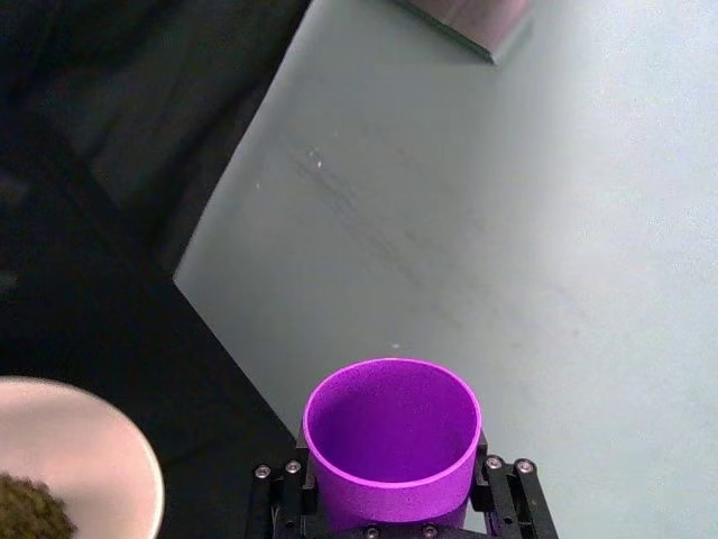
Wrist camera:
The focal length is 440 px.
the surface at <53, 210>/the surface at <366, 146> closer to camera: The surface at <53, 210>.
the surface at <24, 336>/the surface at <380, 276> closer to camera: The surface at <24, 336>.
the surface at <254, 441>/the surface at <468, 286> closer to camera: The surface at <254, 441>.
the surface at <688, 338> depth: 566 millimetres.
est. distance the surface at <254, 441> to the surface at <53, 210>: 370 millimetres.
